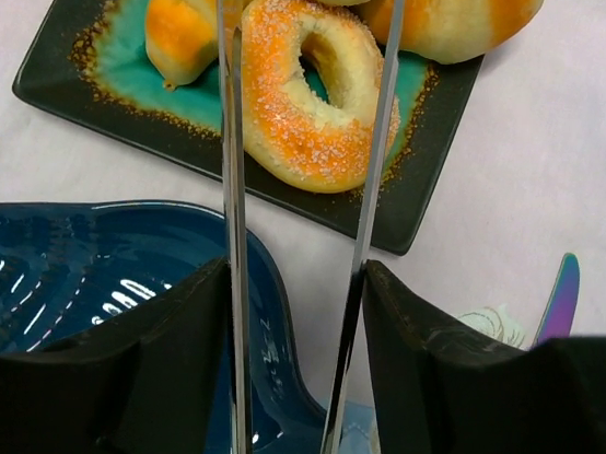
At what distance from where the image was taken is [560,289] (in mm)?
243

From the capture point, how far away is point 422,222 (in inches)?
9.19

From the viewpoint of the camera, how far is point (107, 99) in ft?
0.691

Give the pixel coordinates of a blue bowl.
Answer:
[69, 282]

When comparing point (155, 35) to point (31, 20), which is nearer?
point (155, 35)

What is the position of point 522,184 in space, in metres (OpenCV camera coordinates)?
(0.126, -0.025, 0.243)

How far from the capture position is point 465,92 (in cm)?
22.6

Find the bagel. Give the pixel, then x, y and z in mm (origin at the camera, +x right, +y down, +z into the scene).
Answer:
(310, 96), at (3, -58, 189)

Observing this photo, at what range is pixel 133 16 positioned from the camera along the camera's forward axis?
0.215 m

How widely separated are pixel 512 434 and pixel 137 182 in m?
0.212

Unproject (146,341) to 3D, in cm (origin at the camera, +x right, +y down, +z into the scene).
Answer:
(-2.8, 2.1, 7.8)

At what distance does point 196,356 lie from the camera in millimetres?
105

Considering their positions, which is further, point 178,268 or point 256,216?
point 256,216

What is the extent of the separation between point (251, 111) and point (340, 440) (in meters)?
0.173

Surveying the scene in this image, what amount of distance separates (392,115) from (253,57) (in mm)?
71

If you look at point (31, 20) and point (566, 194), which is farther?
point (566, 194)

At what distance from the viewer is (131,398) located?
2.75 inches

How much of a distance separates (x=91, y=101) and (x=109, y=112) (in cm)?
1.0

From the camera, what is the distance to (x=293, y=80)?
186 millimetres
